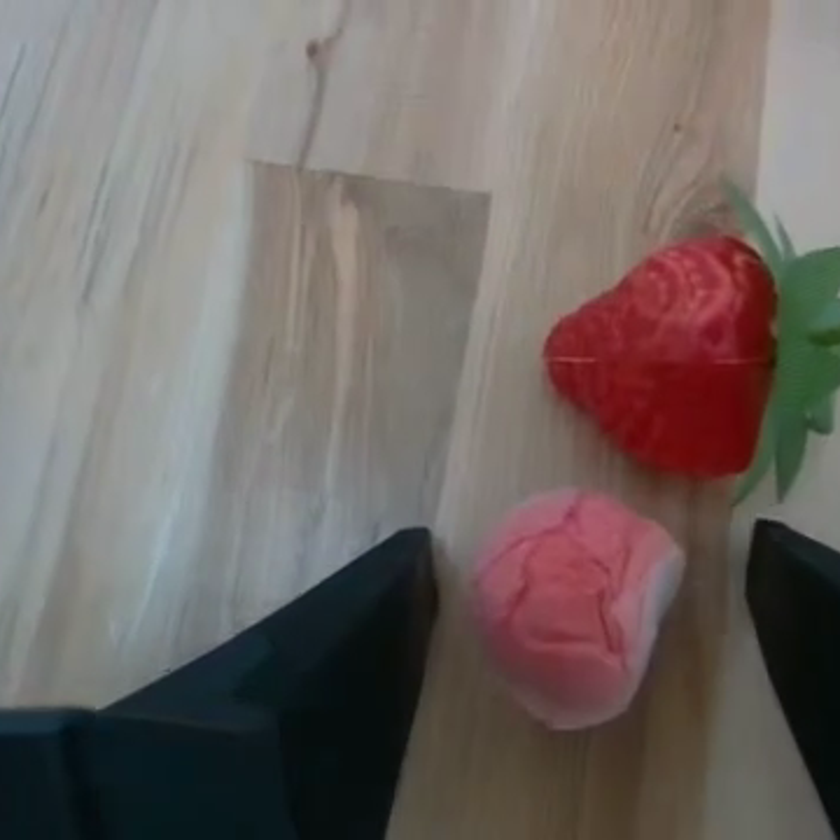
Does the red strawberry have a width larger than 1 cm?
yep
